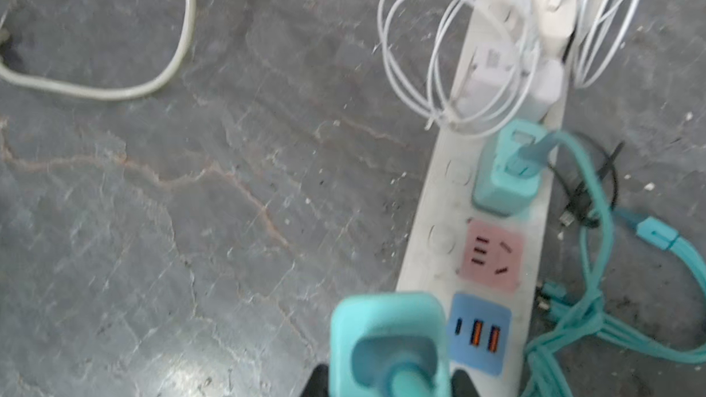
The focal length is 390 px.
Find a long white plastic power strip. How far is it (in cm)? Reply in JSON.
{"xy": [439, 243], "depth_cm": 23.2}
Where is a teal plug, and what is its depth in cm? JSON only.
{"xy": [508, 176], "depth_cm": 19.9}
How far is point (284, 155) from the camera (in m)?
0.281
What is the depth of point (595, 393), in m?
0.235
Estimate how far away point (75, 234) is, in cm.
25.9
